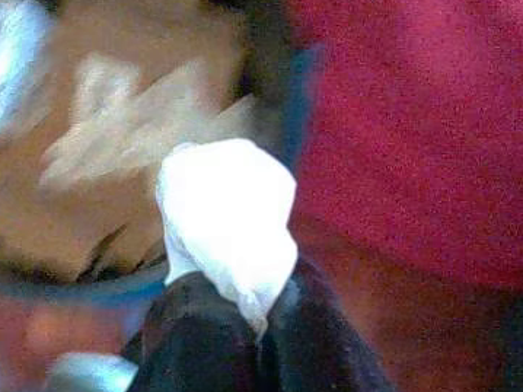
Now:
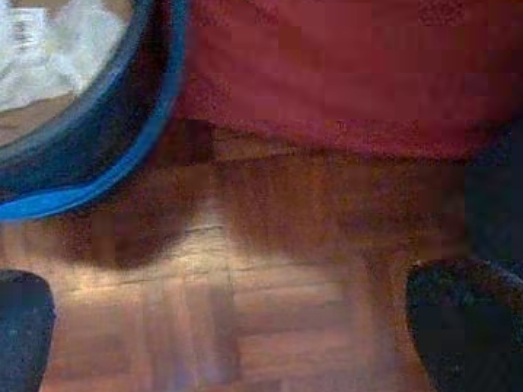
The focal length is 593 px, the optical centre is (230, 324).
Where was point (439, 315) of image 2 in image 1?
on the gripper
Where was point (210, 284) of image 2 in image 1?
hidden
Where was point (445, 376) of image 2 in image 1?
on the gripper
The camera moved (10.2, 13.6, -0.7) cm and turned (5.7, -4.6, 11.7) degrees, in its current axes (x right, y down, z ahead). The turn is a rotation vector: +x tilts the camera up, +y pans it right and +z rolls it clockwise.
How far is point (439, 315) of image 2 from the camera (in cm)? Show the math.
In image 1: it moves with the camera, so can't triangulate
Estimated depth ~ 9.2 cm
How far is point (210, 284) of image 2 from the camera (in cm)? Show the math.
In image 1: hidden, so can't triangulate
Estimated depth ~ 64.1 cm
